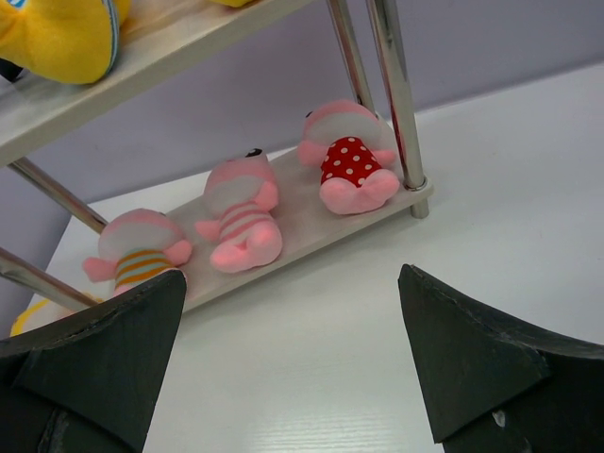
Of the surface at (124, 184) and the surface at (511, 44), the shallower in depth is the surface at (511, 44).
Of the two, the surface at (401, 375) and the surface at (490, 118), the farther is the surface at (490, 118).
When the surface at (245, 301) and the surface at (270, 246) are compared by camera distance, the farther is the surface at (245, 301).
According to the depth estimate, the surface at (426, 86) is 627mm from the camera.
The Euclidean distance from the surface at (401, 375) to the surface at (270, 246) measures 209mm.
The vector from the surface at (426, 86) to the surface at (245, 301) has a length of 461mm.
